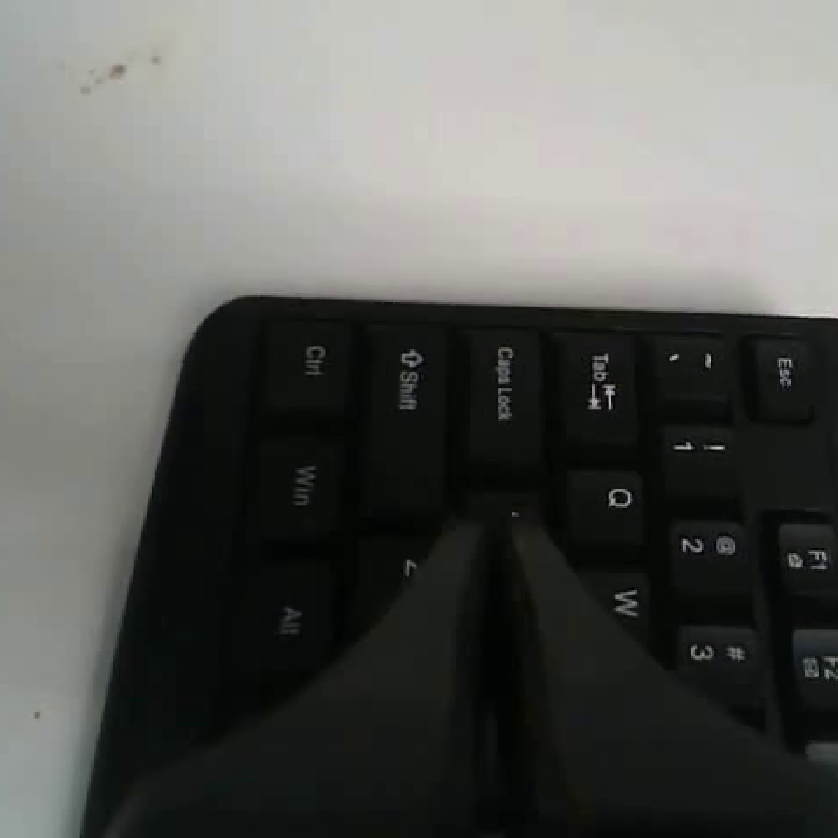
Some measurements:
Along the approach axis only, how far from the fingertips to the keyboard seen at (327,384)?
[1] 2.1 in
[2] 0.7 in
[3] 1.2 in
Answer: [1]
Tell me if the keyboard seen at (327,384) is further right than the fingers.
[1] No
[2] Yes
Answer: [1]
